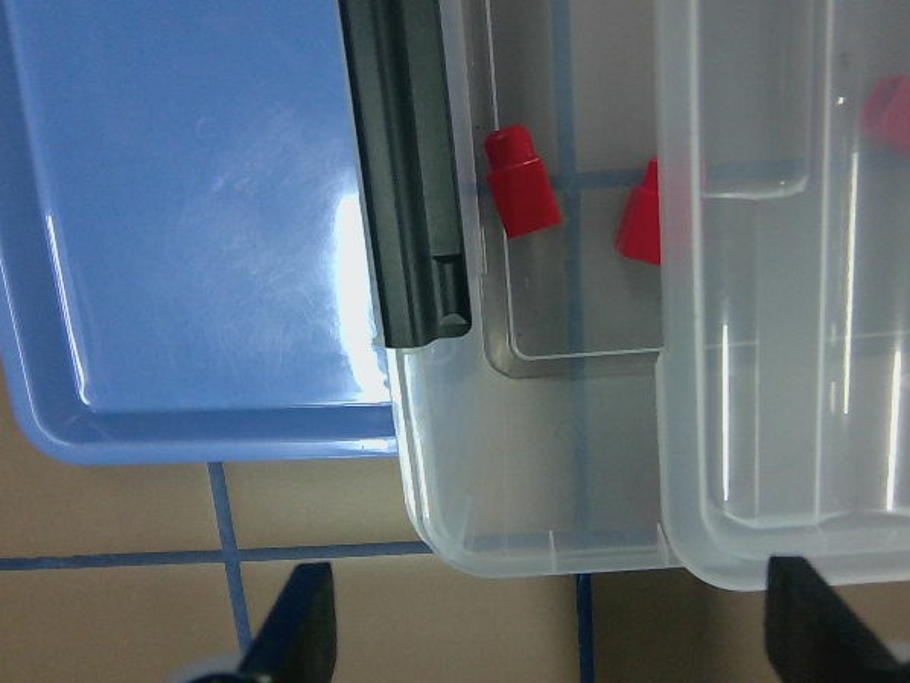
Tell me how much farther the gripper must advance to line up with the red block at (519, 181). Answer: 22.8 cm
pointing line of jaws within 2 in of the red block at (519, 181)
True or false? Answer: false
